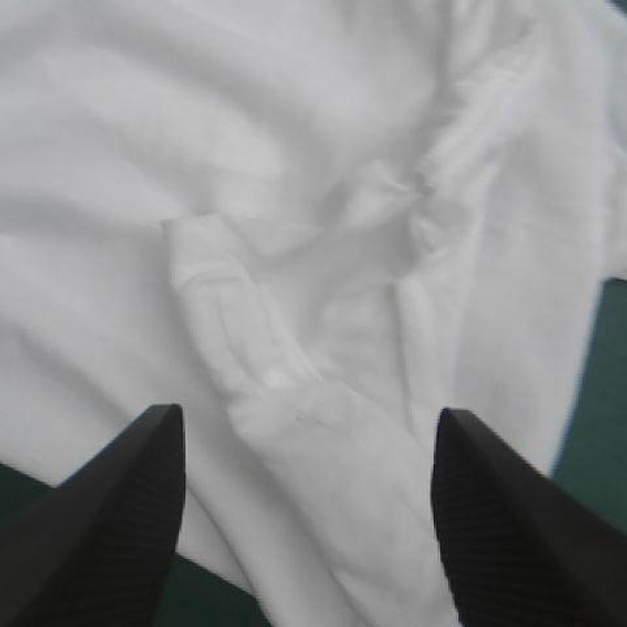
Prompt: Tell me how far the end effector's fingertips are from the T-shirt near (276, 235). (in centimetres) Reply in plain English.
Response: The distance separating the T-shirt near (276, 235) from the fingertips is 14.3 cm.

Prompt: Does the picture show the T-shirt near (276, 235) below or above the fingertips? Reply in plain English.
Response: The T-shirt near (276, 235) appears above the fingertips in the picture.

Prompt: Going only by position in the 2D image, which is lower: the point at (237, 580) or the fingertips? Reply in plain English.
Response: In the 2D image, the point at (237, 580) appears lower than the fingertips.

